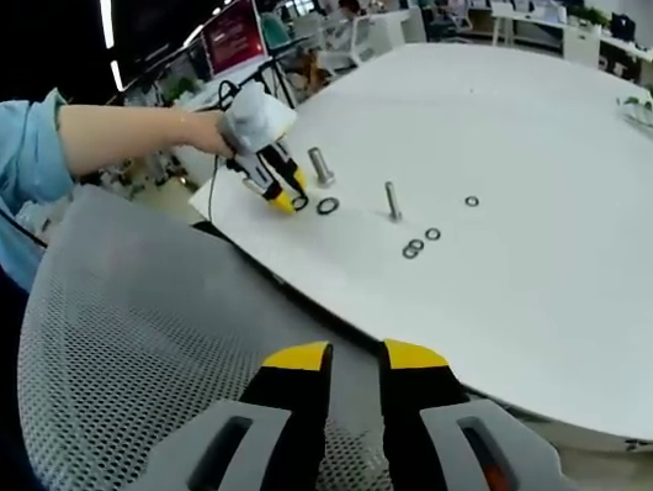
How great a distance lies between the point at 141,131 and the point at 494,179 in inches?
19.27

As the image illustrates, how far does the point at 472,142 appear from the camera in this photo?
369mm

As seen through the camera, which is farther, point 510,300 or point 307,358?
point 510,300

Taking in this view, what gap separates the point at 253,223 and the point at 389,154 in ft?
0.868

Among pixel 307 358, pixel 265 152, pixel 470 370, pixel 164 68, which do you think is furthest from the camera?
pixel 164 68

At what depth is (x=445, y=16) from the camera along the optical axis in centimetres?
255.2

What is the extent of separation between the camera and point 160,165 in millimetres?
3110

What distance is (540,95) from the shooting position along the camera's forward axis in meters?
0.391

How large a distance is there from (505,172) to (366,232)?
0.231 meters

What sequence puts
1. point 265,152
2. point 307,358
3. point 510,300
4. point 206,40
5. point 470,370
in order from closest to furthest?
point 307,358 < point 470,370 < point 510,300 < point 265,152 < point 206,40

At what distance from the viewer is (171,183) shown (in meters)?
3.030

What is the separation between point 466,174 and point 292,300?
304 millimetres

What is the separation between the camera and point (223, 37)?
64.1cm

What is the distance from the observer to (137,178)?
3.488 meters

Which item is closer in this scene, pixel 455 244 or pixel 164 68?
pixel 455 244

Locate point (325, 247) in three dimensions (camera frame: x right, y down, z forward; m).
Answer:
(-0.001, 0.002, 0.344)

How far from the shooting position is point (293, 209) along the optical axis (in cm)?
40.2

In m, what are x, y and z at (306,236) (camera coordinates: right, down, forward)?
(-0.029, -0.013, 0.370)

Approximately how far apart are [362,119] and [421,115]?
13.7 cm

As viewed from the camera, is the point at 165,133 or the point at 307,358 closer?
the point at 307,358

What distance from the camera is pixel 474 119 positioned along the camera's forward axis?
0.408 meters

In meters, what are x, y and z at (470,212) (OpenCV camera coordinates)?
(0.182, -0.039, 0.293)
